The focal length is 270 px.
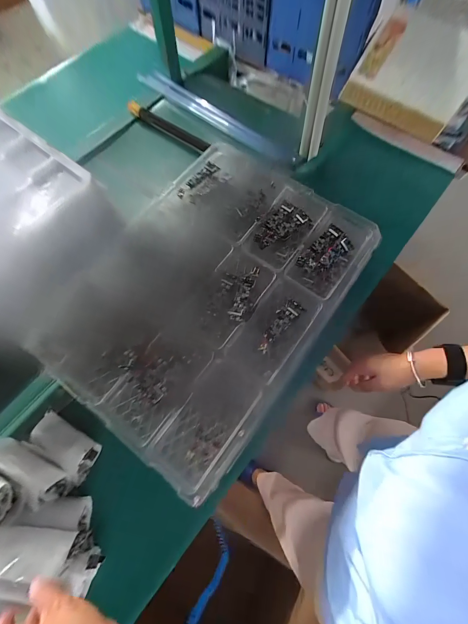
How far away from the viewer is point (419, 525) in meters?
0.187

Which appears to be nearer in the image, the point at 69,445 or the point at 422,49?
the point at 69,445

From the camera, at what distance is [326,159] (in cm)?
67.8

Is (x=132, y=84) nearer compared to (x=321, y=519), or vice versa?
(x=321, y=519)

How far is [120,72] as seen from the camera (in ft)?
2.564

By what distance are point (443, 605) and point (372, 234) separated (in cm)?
48.8

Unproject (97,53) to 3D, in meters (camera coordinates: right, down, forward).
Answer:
(-0.394, -0.743, 0.770)

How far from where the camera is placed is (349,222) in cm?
51.4

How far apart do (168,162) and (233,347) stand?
0.607 meters

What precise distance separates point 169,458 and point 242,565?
2.131 ft

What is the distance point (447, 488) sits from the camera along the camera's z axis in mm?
187

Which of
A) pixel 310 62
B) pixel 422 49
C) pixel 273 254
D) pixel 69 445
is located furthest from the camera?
pixel 310 62

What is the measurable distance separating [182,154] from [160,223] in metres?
0.315

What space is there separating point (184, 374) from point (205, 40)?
3.540 feet

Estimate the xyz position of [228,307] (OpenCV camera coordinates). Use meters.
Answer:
(-0.010, -0.007, 0.467)

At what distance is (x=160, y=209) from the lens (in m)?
0.539

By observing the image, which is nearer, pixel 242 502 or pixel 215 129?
pixel 215 129

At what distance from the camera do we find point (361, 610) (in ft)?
1.029

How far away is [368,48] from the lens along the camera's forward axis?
25.35 inches

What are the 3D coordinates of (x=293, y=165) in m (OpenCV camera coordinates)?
(0.143, -0.352, 0.643)

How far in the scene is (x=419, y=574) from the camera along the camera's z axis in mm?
169

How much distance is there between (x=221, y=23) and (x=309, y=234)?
0.769 m

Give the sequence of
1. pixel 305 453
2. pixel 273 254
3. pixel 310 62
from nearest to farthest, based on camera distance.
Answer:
pixel 273 254, pixel 310 62, pixel 305 453
